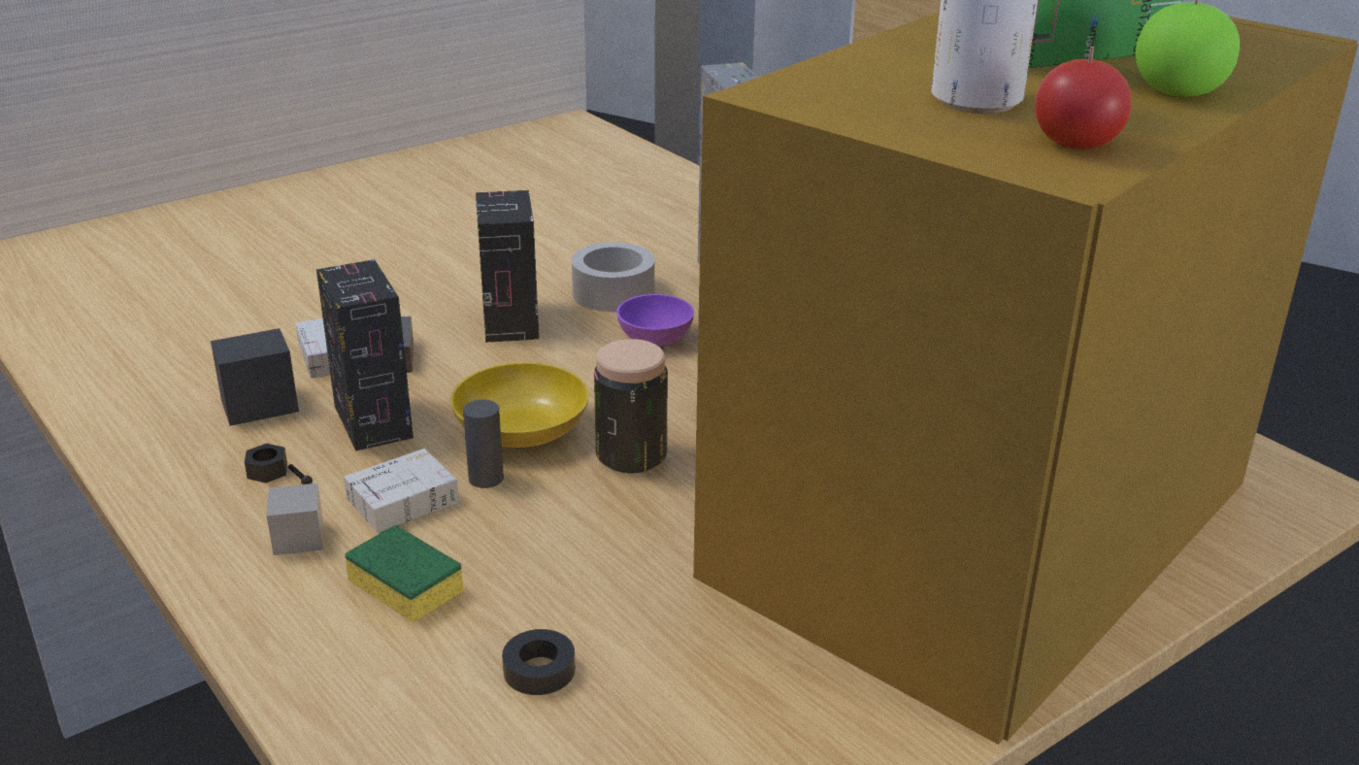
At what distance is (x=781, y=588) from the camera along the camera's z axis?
117.0 centimetres

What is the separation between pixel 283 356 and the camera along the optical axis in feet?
4.77

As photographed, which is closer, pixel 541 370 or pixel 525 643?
pixel 525 643

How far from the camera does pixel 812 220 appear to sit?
3.262ft

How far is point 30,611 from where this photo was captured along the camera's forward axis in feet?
6.99

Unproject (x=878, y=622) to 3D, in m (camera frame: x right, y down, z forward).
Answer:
(0.162, 0.196, 1.107)

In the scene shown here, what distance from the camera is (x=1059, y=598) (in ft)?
3.44

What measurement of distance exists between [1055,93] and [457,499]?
28.05 inches

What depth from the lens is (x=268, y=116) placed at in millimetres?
2037

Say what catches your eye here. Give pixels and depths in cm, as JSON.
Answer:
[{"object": "bowl", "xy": [526, 400], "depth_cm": 150.2}, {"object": "sponge", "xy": [404, 573], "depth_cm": 119.7}]

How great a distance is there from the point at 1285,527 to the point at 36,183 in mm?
1630

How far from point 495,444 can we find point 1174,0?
0.73 m

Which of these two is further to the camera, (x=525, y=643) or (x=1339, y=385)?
(x=1339, y=385)

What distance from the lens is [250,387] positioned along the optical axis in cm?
145.3

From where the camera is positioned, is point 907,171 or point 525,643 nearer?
point 907,171

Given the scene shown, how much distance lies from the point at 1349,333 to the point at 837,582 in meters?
2.96

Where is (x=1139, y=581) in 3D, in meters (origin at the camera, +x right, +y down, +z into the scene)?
(0.409, 0.177, 1.210)

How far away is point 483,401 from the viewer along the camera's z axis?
1.35 m
